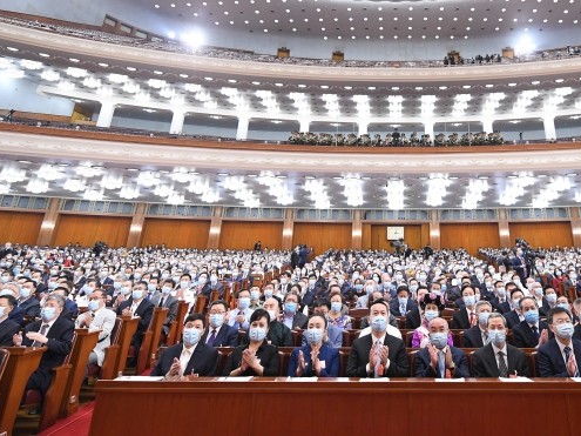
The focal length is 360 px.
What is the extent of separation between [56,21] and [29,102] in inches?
173

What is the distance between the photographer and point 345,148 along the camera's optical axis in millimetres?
13502

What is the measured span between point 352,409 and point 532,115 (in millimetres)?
20979

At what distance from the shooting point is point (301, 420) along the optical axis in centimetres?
174

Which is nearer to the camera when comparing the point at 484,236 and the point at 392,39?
the point at 484,236

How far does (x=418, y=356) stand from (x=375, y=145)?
489 inches

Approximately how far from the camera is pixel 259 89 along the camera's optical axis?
693 inches

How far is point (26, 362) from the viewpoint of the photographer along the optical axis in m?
2.37

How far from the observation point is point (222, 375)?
273cm

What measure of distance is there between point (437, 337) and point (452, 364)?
22 cm

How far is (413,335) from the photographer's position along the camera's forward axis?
351cm

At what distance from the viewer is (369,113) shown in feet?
65.1

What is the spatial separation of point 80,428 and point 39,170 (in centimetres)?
1341

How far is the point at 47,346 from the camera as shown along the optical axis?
2.83 meters

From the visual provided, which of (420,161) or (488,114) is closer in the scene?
(420,161)

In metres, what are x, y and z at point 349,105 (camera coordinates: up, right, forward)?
(5.87, 3.01, 19.14)

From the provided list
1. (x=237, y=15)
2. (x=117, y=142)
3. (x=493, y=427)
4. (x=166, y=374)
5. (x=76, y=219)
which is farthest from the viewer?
(x=237, y=15)

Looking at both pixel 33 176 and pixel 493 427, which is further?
pixel 33 176

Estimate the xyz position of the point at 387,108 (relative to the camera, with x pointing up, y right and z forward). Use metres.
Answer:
(5.70, 5.04, 19.34)

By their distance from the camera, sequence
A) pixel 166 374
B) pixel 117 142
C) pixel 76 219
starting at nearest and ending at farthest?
pixel 166 374, pixel 117 142, pixel 76 219

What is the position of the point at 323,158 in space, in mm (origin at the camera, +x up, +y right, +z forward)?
(2180, 1169, 13313)

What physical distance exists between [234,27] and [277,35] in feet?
9.00

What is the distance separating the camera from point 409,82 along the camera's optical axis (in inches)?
667
